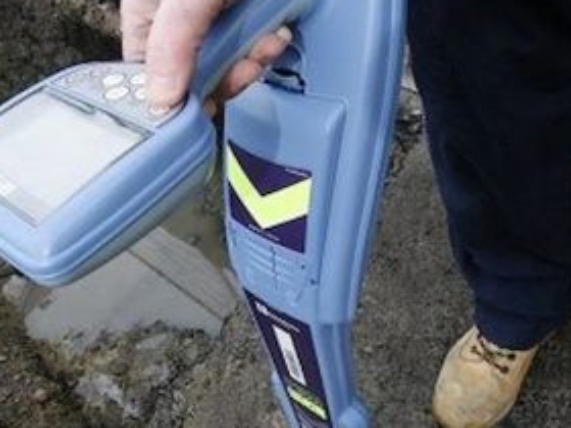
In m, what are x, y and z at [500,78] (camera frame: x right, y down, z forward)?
(0.30, -0.19, 1.15)

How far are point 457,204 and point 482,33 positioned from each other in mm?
346

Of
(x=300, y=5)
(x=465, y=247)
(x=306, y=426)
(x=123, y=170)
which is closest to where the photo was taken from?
(x=123, y=170)

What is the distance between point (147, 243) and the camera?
2.63 m

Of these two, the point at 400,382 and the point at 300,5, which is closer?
the point at 300,5

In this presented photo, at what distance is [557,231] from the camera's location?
1.35m

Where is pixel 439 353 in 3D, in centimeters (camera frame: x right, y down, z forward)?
(33, 30, 172)

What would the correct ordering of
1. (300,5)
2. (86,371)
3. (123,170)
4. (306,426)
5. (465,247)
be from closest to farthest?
(123,170) → (300,5) → (306,426) → (465,247) → (86,371)

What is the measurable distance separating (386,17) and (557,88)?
0.43 meters

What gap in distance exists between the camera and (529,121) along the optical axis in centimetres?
119

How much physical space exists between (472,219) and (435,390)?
1.36 feet

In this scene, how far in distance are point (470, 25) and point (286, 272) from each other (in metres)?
0.43

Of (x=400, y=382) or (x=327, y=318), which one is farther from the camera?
(x=400, y=382)

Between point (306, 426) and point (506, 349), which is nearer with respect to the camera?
point (306, 426)

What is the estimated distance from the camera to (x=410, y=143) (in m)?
2.12

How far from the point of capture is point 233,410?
168 cm

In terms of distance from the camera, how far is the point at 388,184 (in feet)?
6.73

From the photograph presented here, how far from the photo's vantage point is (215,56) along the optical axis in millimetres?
837

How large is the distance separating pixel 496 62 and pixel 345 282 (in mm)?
409

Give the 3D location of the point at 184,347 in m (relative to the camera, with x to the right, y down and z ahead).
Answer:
(-0.27, 0.36, 2.14)

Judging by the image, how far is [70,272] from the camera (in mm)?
725

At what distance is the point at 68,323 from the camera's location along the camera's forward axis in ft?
8.21

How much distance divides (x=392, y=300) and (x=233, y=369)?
15.3 inches
